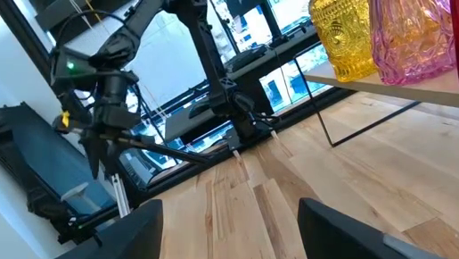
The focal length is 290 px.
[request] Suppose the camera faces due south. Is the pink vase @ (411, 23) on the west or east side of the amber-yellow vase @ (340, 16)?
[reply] West
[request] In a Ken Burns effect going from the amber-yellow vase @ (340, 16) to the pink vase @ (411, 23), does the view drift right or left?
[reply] Right
